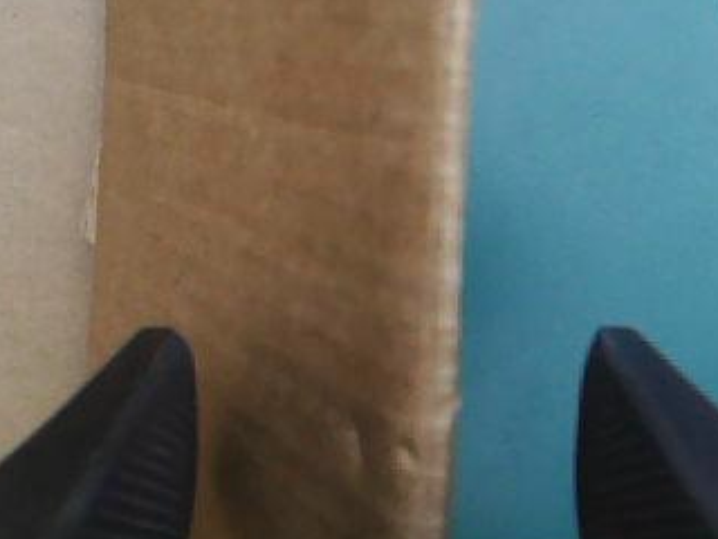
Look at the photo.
Along the viewing direction, how far away is the spot at pixel x=674, y=304? A rough figure will do. Don't use digits.
Answer: Twenty centimetres
Which sits in front relative to the camera, the spot at pixel x=613, y=492 or the spot at pixel x=577, y=239?
Answer: The spot at pixel x=613, y=492
is the spot at pixel x=698, y=207 nearer to camera compared to the spot at pixel x=158, y=461
Write 1 for yes and 0 for no.
Answer: 0
Along the viewing direction, how far away is the spot at pixel x=135, y=517? A rough figure will do. Don't use digits.
Answer: Ten centimetres
Where along the depth axis is the spot at pixel x=629, y=198, counting from the camera? A rough figure will do. Don't use digits.
Answer: Twenty centimetres
